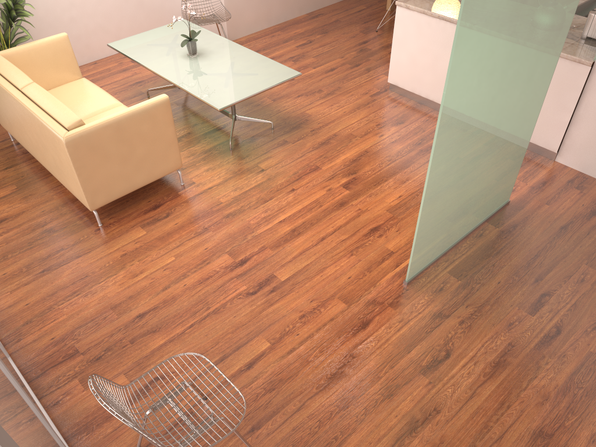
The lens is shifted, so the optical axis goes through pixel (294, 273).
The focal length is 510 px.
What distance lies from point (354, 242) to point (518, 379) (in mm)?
1487

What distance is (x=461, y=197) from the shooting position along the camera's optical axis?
135 inches

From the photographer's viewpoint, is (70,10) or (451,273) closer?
(451,273)

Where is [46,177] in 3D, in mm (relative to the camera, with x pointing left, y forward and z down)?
(2191, 4550, -852)

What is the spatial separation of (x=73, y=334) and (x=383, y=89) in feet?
13.3

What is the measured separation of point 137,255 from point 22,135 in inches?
63.6

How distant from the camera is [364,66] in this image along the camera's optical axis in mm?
5975

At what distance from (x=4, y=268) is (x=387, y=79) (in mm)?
4299

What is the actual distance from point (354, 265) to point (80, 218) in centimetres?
224

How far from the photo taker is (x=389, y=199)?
4239 millimetres

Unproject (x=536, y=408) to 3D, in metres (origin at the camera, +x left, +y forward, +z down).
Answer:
(-1.37, 2.90, 0.76)

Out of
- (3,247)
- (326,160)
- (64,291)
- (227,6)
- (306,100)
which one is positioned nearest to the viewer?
(64,291)

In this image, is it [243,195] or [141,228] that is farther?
[243,195]

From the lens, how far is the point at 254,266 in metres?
3.73

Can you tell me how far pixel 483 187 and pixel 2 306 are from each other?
3429 millimetres

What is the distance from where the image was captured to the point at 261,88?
445 cm

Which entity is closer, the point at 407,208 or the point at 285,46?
the point at 407,208

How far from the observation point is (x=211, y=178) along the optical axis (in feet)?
14.7

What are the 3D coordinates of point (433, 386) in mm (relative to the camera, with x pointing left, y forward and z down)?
(-818, 3011, 661)

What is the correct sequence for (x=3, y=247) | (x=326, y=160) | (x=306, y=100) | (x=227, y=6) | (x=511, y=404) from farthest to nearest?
1. (x=227, y=6)
2. (x=306, y=100)
3. (x=326, y=160)
4. (x=3, y=247)
5. (x=511, y=404)

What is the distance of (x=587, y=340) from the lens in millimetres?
3218

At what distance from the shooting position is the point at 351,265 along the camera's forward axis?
3.72 metres

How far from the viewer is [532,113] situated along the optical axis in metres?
3.52
